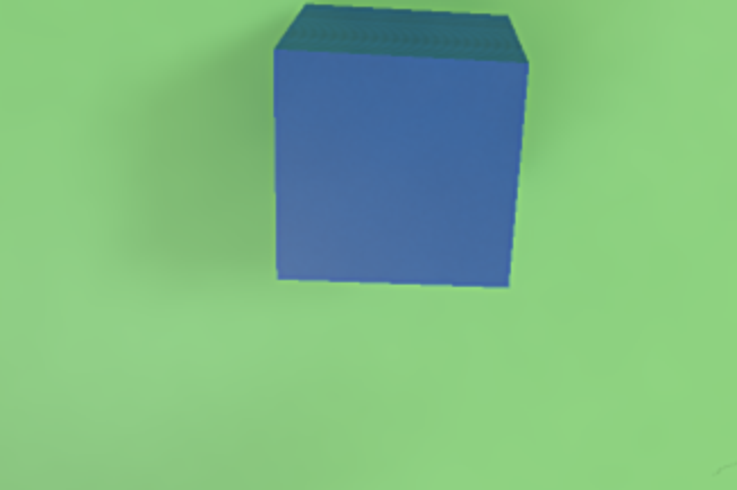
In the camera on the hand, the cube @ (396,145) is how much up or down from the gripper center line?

2.0 cm up

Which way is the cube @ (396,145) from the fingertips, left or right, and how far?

0.5 cm to the left

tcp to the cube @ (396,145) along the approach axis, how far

3.4 cm

